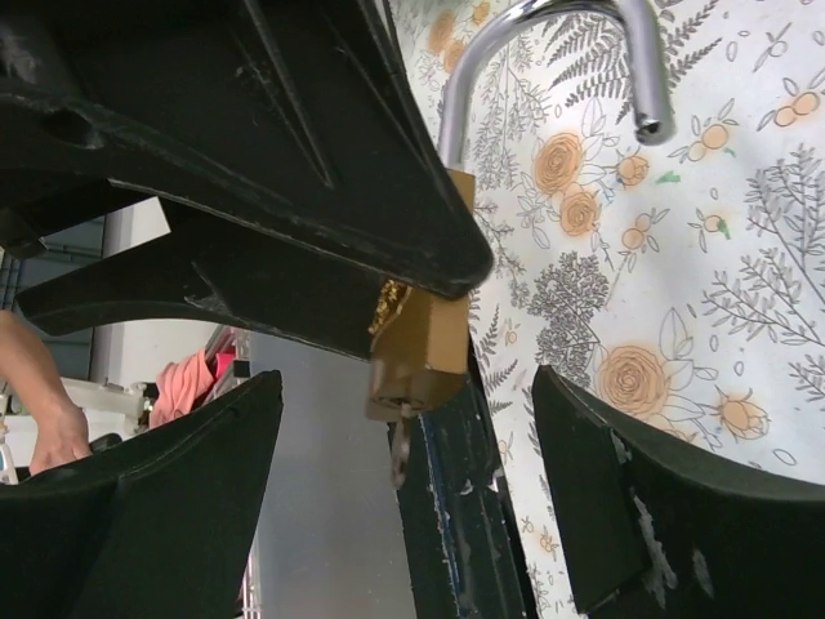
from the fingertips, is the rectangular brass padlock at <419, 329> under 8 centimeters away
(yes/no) Yes.
